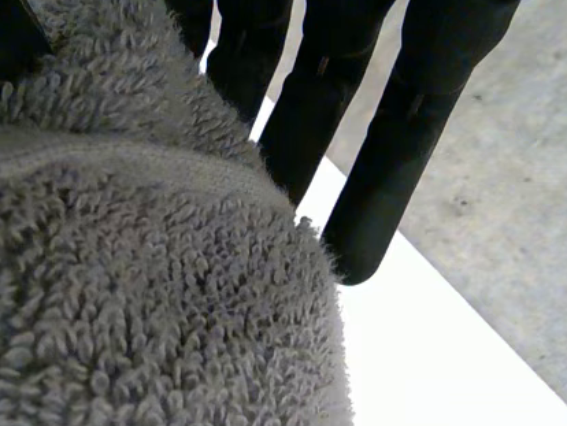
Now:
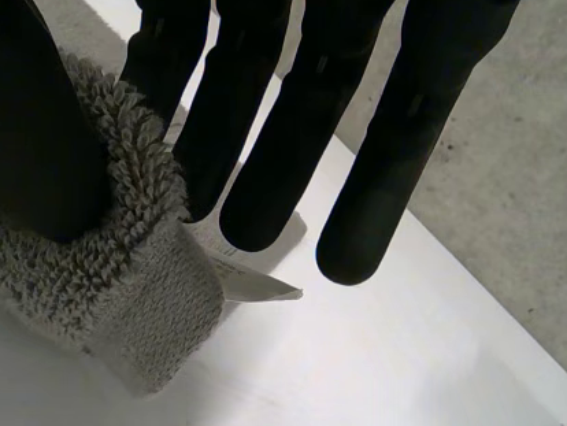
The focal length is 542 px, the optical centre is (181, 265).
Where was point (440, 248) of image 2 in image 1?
[453, 299]
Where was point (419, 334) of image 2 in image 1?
[408, 404]
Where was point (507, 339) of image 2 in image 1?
[509, 392]
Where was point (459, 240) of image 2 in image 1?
[474, 288]
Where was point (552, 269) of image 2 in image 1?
[563, 320]
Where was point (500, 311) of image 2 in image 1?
[509, 361]
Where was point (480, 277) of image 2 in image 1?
[494, 324]
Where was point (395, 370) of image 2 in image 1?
out of view
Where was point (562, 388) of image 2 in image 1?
out of view
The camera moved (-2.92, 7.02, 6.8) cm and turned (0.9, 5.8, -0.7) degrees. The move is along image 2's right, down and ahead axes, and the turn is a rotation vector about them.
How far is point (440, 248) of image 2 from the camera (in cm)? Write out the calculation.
Match in image 1: (453, 299)
Lens distortion: small
Without the rotation = (453, 299) rotated by (-0.9, -5.8, 0.7) degrees = (387, 309)
Shift in y = 309 − 248 = 61 px
Pixels from centre = 309 − 265 = 44 px
Depth = (focal length × move down − pixels from centre × move ahead) ÷ shift = (542 × 7.02 − 44 × 6.8) ÷ 61 = (3804.84 − 299.2) ÷ 61 = 3505.64 ÷ 61 = 57.5 cm
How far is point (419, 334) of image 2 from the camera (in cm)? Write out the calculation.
Match in image 1: (408, 404)
Lens distortion: small
Without the rotation = (408, 404) rotated by (-0.9, -5.8, 0.7) degrees = (345, 410)
Shift in y = 410 − 334 = 76 px
Pixels from centre = 410 − 265 = 145 px
Depth = (focal length × move down − pixels from centre × move ahead) ÷ shift = (542 × 7.02 − 145 × 6.8) ÷ 76 = (3804.84 − 986) ÷ 76 = 2818.84 ÷ 76 = 37.1 cm
